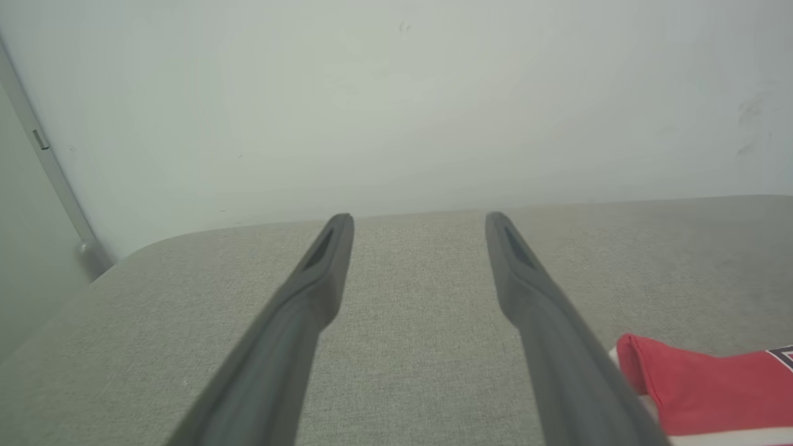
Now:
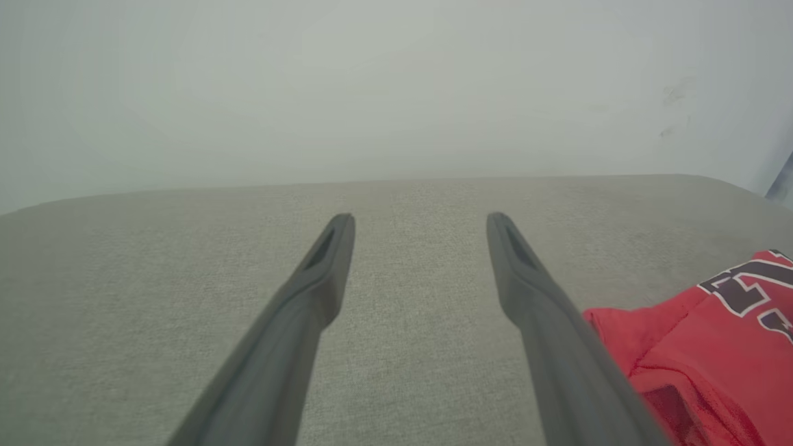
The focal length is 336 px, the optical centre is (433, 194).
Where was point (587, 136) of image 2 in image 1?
[657, 159]
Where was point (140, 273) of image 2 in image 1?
[271, 298]
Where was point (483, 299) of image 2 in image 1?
hidden
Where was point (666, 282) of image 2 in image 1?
[760, 310]
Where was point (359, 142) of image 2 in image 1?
[430, 175]
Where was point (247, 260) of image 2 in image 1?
[356, 287]
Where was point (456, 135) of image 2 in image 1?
[522, 165]
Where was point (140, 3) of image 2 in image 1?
[251, 68]
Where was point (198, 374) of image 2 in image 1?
[333, 384]
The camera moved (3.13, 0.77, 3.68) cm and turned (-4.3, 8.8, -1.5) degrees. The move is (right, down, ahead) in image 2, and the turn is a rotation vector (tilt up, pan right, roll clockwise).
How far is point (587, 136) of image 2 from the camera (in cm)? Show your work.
Same point in image 1: (657, 159)
Lens distortion: small
Corrected for the turn = (657, 159) rotated by (4.3, -8.8, 1.5) degrees = (592, 142)
Parallax in y = 142 - 136 = 6 px, too small to triangulate
Depth by eye ≈ 73.6 cm
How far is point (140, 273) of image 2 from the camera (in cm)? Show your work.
Same point in image 1: (271, 298)
Lens distortion: too large to triangulate
Depth by eye ≈ 26.3 cm
